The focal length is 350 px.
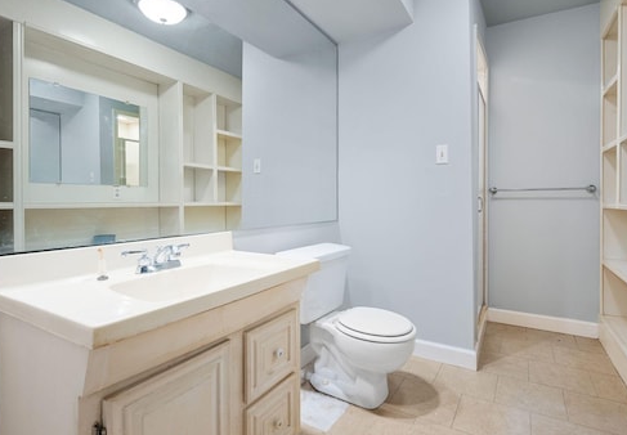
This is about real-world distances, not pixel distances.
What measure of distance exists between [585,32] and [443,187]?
5.51 ft

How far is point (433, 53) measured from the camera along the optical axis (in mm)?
2071

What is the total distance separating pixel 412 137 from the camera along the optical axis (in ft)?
7.13

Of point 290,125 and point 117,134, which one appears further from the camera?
point 290,125

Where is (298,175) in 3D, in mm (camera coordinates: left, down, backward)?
(93, -259, -2122)

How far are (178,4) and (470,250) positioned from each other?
1.93 meters

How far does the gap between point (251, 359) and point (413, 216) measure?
4.70 ft

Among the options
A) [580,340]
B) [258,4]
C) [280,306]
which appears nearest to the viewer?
[280,306]

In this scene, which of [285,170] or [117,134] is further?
[285,170]

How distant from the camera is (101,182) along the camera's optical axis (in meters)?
1.18

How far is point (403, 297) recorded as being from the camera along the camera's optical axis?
2.28m

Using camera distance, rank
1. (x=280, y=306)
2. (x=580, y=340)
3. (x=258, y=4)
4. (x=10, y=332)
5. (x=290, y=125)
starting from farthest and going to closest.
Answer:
(x=580, y=340), (x=290, y=125), (x=258, y=4), (x=280, y=306), (x=10, y=332)

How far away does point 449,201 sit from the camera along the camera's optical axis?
2098 millimetres

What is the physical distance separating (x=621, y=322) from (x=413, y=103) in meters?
1.93

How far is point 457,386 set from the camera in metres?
1.92

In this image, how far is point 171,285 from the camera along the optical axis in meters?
1.20

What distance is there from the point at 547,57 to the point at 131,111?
9.39 ft

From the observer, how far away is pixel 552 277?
8.76ft

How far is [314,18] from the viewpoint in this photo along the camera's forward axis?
2055mm

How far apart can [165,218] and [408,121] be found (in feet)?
5.07

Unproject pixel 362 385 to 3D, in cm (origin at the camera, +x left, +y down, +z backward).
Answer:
(-23, 79, -173)

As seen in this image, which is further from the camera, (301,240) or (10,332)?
(301,240)

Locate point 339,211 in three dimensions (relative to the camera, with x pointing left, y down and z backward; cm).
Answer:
(-18, -5, -246)
